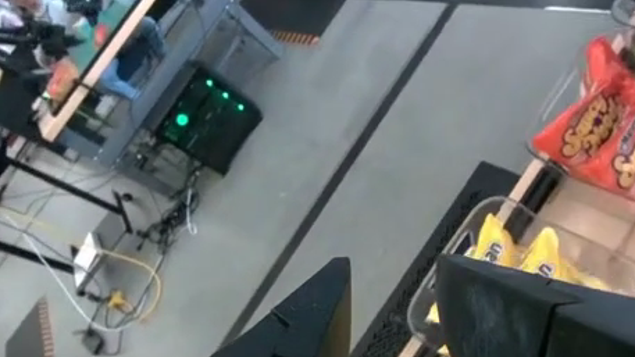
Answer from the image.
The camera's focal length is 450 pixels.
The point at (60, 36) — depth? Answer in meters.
Somewhere near 2.766 meters.

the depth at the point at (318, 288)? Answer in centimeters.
The depth is 8.4 centimeters.

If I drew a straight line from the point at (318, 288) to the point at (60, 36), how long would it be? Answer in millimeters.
Roughly 3188 millimeters.

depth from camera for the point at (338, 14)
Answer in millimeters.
The point at (338, 14) sits about 2768 millimeters away.

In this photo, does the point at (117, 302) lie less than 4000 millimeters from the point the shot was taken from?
yes

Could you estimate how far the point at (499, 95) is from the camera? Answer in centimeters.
The point at (499, 95) sits about 167.6 centimeters away.

